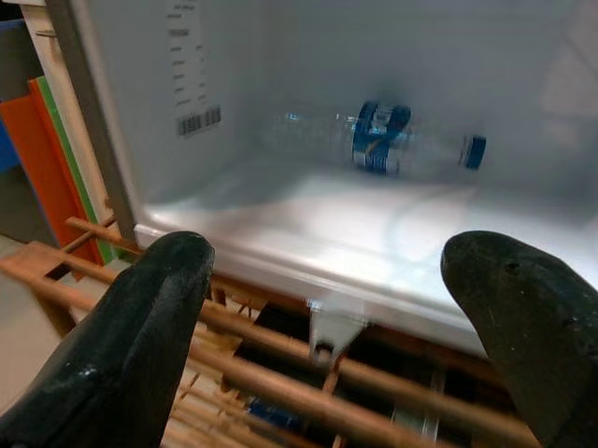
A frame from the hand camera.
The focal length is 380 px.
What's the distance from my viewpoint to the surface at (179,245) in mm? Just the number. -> 86
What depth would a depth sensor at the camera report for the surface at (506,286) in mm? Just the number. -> 76
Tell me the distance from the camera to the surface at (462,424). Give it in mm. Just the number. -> 223
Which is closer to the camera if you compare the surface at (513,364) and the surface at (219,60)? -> surface at (513,364)
